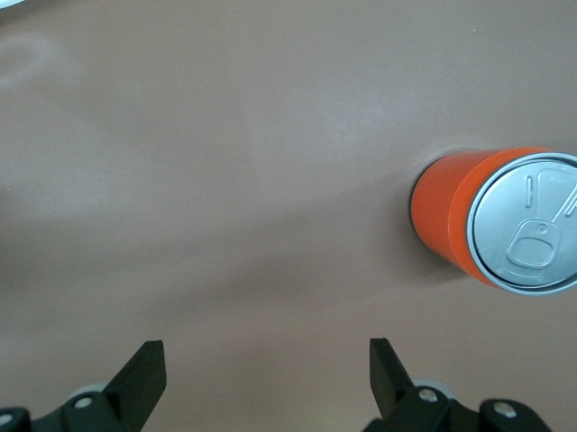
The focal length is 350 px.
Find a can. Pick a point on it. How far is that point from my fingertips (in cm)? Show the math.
Where the fingertips would meet: pixel (267, 344), depth ≈ 16.4 cm
Can: pixel (496, 211), depth ≈ 39.8 cm
Ahead = object depth - fingertip depth = 39.8 - 16.4 = 23.4 cm
Right of the fingertips ≈ 24.7 cm
Down from the fingertips ≈ -6.7 cm
Distance = sqrt(ahead^2 + right^2 + down^2) = sqrt(23.4^2 + 24.7^2 + (-6.7)^2) = 34.7 cm
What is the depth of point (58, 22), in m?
0.580
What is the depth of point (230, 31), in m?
0.563
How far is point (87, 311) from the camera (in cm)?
66.6
